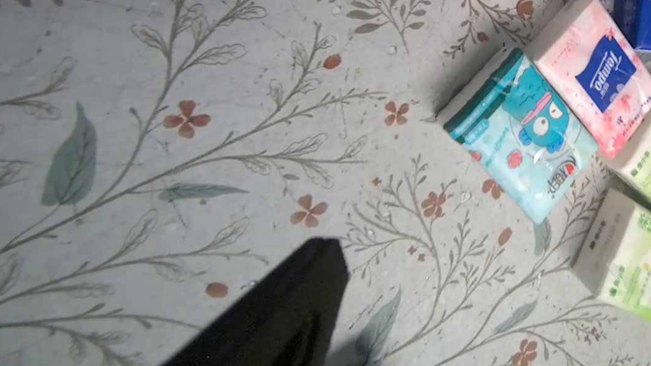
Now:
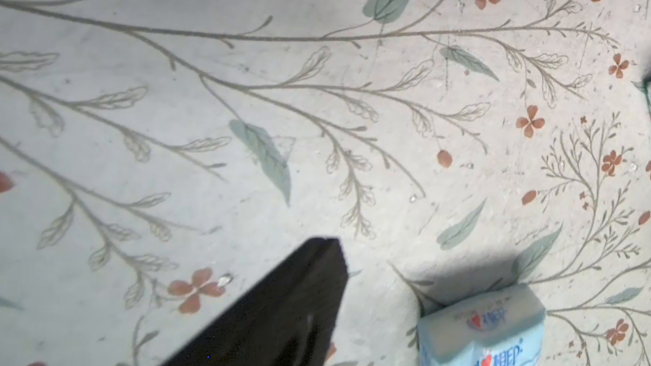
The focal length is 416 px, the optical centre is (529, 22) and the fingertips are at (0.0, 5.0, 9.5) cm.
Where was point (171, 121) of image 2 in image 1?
out of view
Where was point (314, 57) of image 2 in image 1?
[5, 269]
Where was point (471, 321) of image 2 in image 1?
out of view
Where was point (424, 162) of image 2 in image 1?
[192, 304]
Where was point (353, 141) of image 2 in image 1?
[93, 322]
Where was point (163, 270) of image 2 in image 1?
out of view
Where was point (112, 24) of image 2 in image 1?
out of view
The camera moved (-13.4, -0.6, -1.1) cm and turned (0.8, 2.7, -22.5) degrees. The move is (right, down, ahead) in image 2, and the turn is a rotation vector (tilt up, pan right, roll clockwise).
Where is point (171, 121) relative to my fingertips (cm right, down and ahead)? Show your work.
In image 1: out of view, so can't triangulate
Depth by eye ≈ 13.1 cm
Right of the camera ≈ -11.3 cm
Down from the camera ≈ 2.9 cm
Offset = (right, down, depth) - fingertips = (-11.3, 2.9, 13.1) - (0.0, 5.0, 9.5) = (-11.3, -2.1, 3.6) cm
If I closed now, would that point be between the fingertips? no
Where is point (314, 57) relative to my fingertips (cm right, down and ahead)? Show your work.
In image 1: (5, 269)
Lens distortion: small
With the camera's turn undone = (5, 269) rotated by (-0.8, -2.7, 22.5) degrees = (-114, 54)
Parallax in x = -114 - 314 = -428 px
Pixels from centre = -114 - 529 = -643 px
Depth = (focal length · move right - pixels from centre · move ahead) / parallax = (416 · (-13.4) - (-643) · (-1.1)) / (-428) = (-5574.4 - 707.3) / (-428) = -6281.7 / (-428) = 14.7 cm
Right of the camera = (x - centre x) · depth / focal length = (314 - 529) · 14.7 / 416 = -7.6 cm
Down from the camera = (y - centre y) · depth / focal length = (57 - 22) · 14.7 / 416 = 1.2 cm
Offset = (right, down, depth) - fingertips = (-7.6, 1.2, 14.7) - (0.0, 5.0, 9.5) = (-7.6, -3.8, 5.2) cm
If I closed now, would that point be between the fingertips? no
